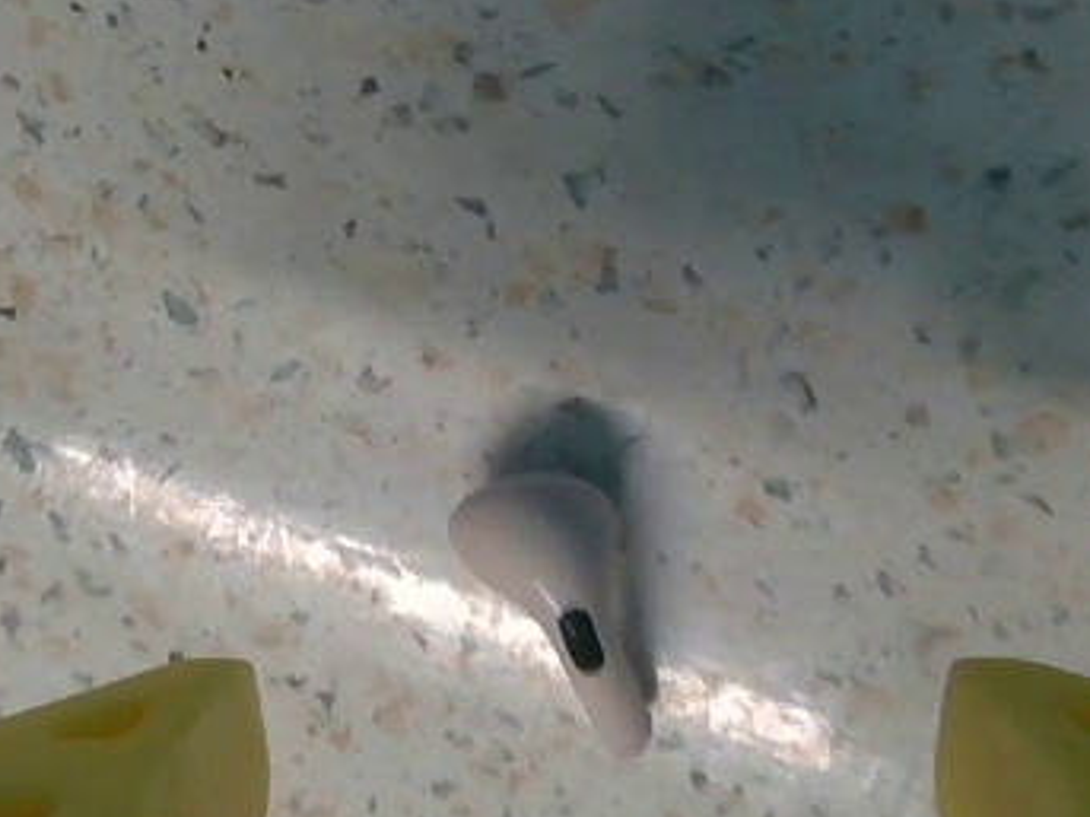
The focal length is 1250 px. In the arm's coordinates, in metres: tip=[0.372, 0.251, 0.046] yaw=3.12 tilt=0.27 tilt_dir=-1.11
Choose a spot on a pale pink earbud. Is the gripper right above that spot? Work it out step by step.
Pale pink earbud: at (564, 608)
Spot straight below the gripper: (632, 556)
Error right in the picture ≈ -0.006 m
Error up in the picture ≈ -0.002 m
Picture right, in the arm's axes = (cos(yaw), sin(yaw)) = (cos(3.12), sin(3.12)) = (-1.000, 0.022)
Picture up, in the arm's axes = (-sin(yaw), cos(yaw)) = (-0.022, -1.000)
Move = error right × picture right + error up × picture up = -0.006 × (-1.000, 0.022) + (-0.002) × (-0.022, -1.000) = (0.006, 0.002) m
New position = tip + move = (0.372, 0.251) + (0.006, 0.002) = (0.378, 0.253) m
Length of the move = √(0.006² + 0.002²) = 0.006 m
Lined up (within 0.02 m)? 0.006 < 0.02, so yes
